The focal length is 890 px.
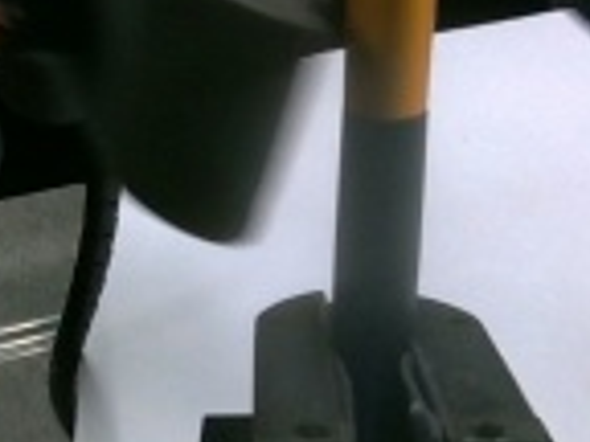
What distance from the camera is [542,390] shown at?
0.936 feet

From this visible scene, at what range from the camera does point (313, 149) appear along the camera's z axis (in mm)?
435

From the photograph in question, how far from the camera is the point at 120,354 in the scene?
1.088ft

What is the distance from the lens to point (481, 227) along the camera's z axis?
14.32 inches

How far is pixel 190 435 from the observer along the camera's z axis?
0.950 feet

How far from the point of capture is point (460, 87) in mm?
468

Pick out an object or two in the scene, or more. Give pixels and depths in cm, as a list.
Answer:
- makeup brush [387,26]: 8.2 cm

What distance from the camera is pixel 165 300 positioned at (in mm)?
355

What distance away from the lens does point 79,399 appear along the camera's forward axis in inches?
12.35
